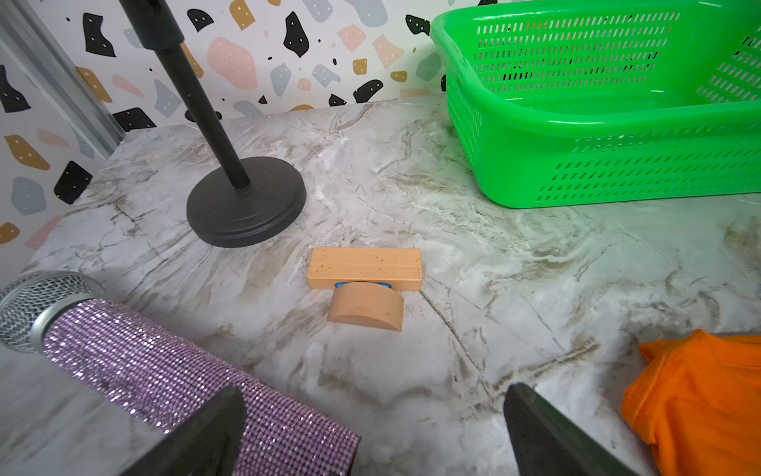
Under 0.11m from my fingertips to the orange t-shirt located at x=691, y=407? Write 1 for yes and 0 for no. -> 0
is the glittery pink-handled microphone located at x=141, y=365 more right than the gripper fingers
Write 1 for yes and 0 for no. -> 0
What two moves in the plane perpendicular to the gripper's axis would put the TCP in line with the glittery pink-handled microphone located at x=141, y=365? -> 0.122m left, 0.026m down
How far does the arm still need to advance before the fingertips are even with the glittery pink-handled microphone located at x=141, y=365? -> 0.034m
